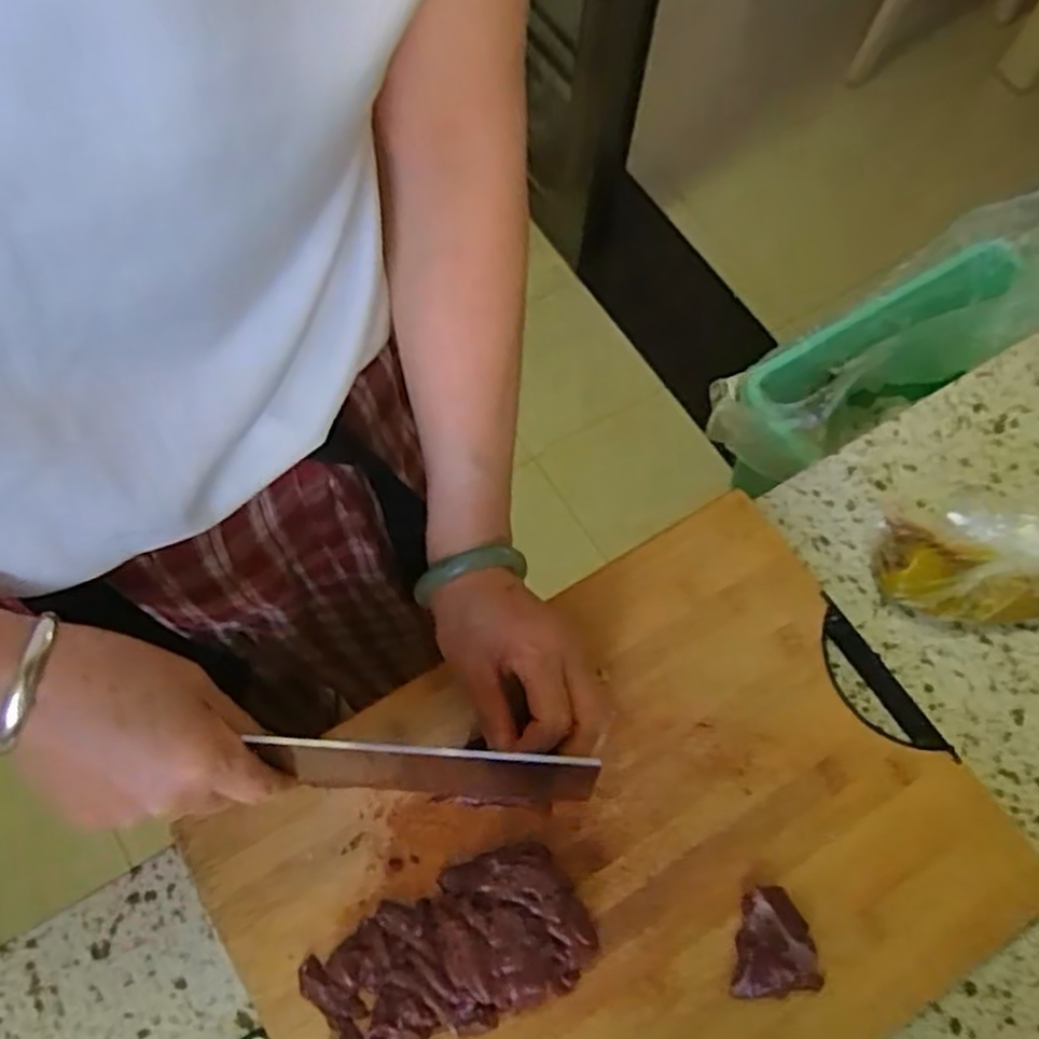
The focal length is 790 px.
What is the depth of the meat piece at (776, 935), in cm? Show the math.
Opposite edges: (776, 885), (776, 999)
True size ≈ 5.9 cm
Size in the image = 999 − 885 = 114 px
Depth = focal length × true size / size in the image = 790 × 5.9 / 114 = 40.9 cm
